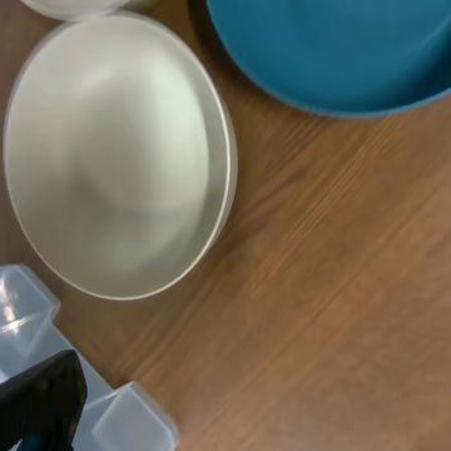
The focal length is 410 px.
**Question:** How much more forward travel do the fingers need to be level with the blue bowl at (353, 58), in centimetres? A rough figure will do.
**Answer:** 22 cm

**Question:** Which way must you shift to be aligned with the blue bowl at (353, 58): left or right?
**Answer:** Right

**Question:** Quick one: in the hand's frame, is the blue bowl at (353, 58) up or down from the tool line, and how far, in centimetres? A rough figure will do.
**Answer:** Up 6 cm

